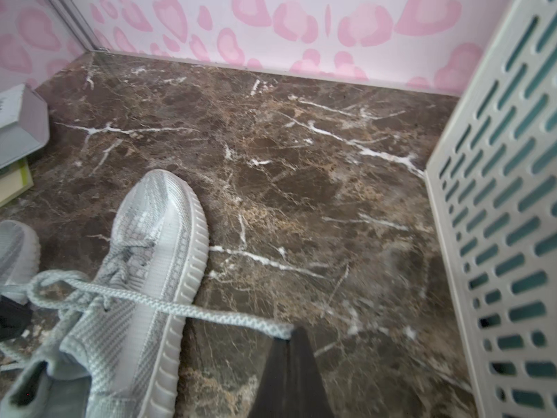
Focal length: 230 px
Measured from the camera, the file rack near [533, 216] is 12.0 centimeters away.
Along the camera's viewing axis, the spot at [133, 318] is 17.5 centimeters out.
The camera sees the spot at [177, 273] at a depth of 20.9 centimeters.
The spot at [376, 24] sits 31.6 centimeters from the camera.
